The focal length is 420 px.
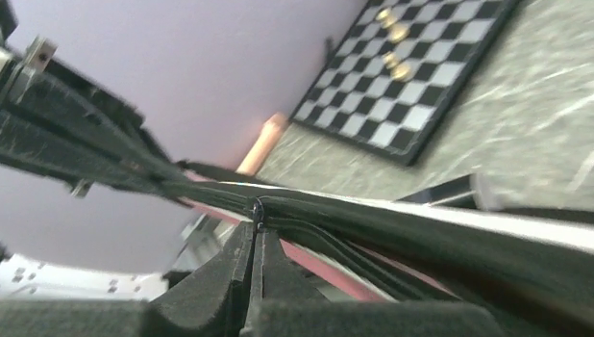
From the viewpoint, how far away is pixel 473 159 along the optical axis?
50.6cm

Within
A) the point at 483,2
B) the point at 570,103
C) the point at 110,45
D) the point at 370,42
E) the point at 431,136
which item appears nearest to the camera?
the point at 570,103

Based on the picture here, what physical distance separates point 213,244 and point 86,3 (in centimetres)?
46.5

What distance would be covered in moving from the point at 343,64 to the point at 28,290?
0.60 m

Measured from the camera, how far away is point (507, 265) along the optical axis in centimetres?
9.7

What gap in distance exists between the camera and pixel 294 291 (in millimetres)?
83

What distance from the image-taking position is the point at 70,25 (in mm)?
632

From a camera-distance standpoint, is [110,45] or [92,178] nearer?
[92,178]

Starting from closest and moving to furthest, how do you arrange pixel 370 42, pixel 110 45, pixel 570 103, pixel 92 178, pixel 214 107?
1. pixel 92 178
2. pixel 570 103
3. pixel 110 45
4. pixel 370 42
5. pixel 214 107

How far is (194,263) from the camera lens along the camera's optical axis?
0.81m

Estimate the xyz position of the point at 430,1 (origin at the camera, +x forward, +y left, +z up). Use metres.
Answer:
(0.683, -0.211, 0.266)

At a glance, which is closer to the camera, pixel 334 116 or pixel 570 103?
pixel 570 103

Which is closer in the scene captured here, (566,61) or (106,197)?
(566,61)

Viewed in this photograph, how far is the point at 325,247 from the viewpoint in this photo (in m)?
0.14

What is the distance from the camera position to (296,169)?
0.74m

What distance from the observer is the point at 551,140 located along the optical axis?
45.4 cm

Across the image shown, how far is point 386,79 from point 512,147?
0.768 feet

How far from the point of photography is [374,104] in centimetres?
64.9

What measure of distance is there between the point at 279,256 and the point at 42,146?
0.20m

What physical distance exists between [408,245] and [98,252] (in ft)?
2.58

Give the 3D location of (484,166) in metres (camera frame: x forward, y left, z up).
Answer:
(0.491, -0.215, 0.002)

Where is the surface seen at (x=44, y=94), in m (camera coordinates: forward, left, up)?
(0.228, 0.143, 0.042)

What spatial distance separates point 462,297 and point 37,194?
75.8 centimetres
